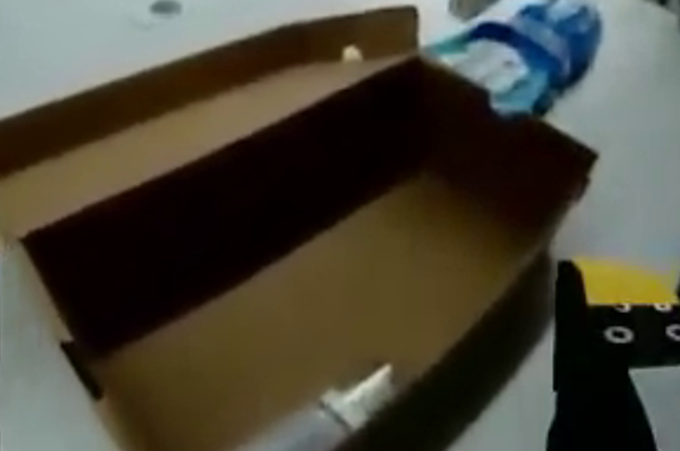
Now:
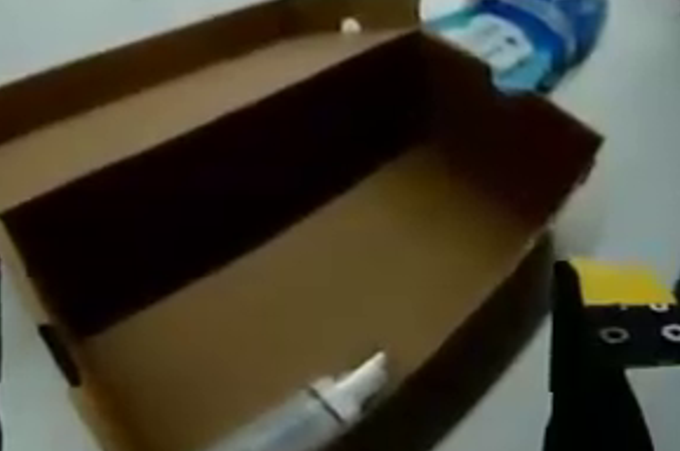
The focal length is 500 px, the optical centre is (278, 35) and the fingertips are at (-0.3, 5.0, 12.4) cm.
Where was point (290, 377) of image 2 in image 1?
[301, 389]
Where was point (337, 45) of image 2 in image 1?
[339, 73]
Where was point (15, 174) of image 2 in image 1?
[32, 200]
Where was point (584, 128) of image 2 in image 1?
[579, 146]
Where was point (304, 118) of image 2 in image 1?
[310, 143]
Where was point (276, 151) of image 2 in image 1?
[284, 175]
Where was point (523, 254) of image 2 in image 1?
[521, 270]
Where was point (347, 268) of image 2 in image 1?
[353, 286]
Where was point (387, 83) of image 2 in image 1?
[387, 109]
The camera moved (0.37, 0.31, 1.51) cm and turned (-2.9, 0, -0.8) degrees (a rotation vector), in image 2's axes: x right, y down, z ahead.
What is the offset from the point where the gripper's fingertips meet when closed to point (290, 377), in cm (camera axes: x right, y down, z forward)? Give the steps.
Match in image 1: (301, 389)
Lens distortion: too large to triangulate
Depth ≈ 21.2 cm
Right of the camera ≈ 0.6 cm
Down from the camera ≈ 17.5 cm
From the fingertips = (right, down, depth) - fingertips = (0.6, 17.5, 21.2) - (-0.3, 5.0, 12.4) = (0.9, 12.5, 8.8) cm
Between the fingers? no
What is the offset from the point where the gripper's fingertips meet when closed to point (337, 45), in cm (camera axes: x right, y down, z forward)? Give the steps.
Match in image 1: (339, 73)
Lens distortion: small
Corrected for the turn = (339, 73) rotated by (2.9, 0, 0.8) degrees = (338, 48)
Shift in y = 48 - 45 = 3 px, too small to triangulate
Depth ≈ 35.9 cm
Right of the camera = (x - centre x) × depth / focal length = (337 - 278) × 35.9 / 500 = 4.2 cm
Down from the camera = (y - centre y) × depth / focal length = (45 - 35) × 35.9 / 500 = 0.7 cm
From the fingertips = (right, down, depth) - fingertips = (4.2, 0.7, 35.9) - (-0.3, 5.0, 12.4) = (4.5, -4.3, 23.5) cm
Between the fingers? no
